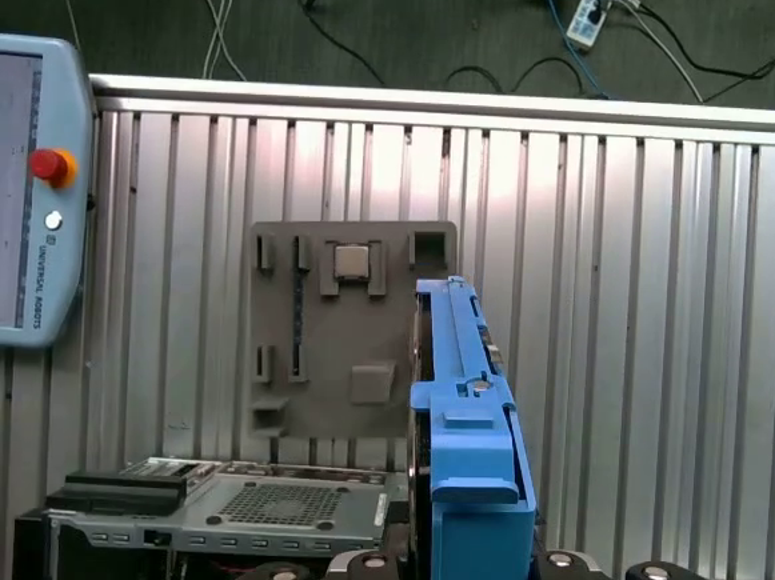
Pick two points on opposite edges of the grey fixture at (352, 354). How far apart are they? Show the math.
Actual span ≈ 21.7 cm
Endpoints: (352, 223), (352, 438)
Span in the image = 438 − 223 = 215 px
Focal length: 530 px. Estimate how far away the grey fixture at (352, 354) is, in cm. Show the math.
Distance = focal length × actual span ÷ span in the image = 530 × 21.7 ÷ 215 = 53.5 cm
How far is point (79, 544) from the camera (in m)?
0.393
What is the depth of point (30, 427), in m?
0.542
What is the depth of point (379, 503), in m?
0.440
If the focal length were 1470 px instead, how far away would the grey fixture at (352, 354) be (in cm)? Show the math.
Distance = focal length × actual span ÷ span in the image = 1470 × 21.7 ÷ 215 = 148.4 cm
